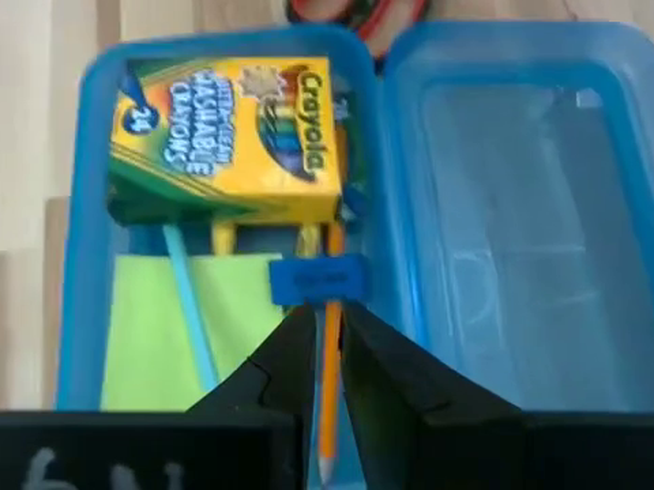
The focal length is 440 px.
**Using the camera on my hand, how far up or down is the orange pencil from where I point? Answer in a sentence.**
Seen from the wrist camera, the orange pencil sits off the gripper axis vertically, at 3.0 in down.

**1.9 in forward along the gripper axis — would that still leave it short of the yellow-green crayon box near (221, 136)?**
yes

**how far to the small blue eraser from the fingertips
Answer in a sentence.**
The Euclidean distance from the gripper fingertips to the small blue eraser is 3.3 in.

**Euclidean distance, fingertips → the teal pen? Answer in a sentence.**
Distance from the claw tips to the teal pen is estimated at 3.8 in.

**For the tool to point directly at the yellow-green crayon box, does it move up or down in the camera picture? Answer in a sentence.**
In image space, the end effector points at the yellow-green crayon box after moving up.

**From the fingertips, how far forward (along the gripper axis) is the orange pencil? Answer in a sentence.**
Along the gripper's pointing direction, the orange pencil lies ahead of the fingertips by 2.2 in.

